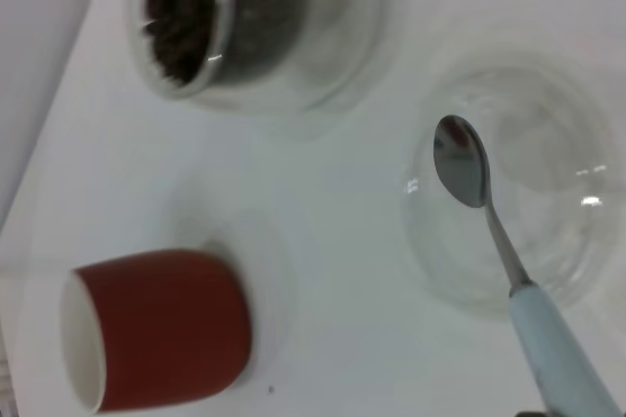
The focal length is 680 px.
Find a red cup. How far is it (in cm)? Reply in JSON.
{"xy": [157, 323], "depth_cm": 35.9}
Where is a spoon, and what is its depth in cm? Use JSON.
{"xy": [574, 393], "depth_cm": 12.2}
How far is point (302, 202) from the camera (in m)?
0.335
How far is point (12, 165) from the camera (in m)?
0.731
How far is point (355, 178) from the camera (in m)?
0.300
